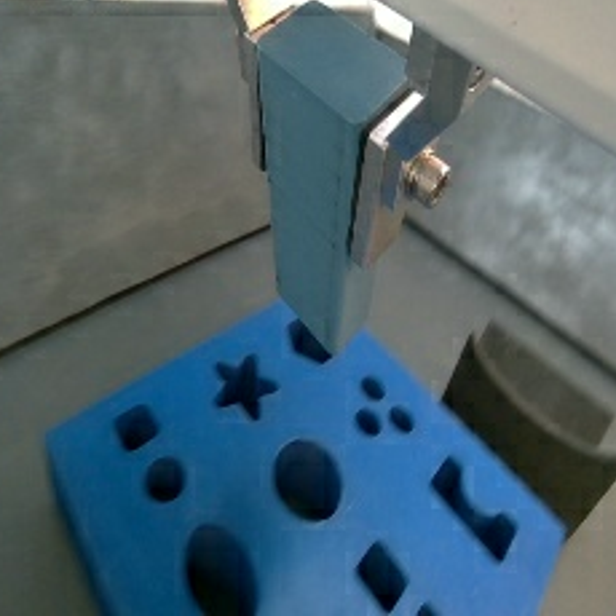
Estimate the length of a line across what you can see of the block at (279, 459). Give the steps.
True size: about 28.4 cm
Edge pixels: (49, 459), (496, 459)
Apparent size = 496 - 49 = 447 px
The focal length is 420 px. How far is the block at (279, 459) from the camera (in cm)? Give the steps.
Depth = focal length * true size / apparent size = 420 * 28.4 / 447 = 26.7 cm
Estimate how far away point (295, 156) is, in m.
0.137
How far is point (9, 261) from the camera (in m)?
0.327
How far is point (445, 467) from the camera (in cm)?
28.9
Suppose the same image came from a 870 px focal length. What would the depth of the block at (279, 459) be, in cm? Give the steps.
Depth = focal length * true size / apparent size = 870 * 28.4 / 447 = 55.3 cm
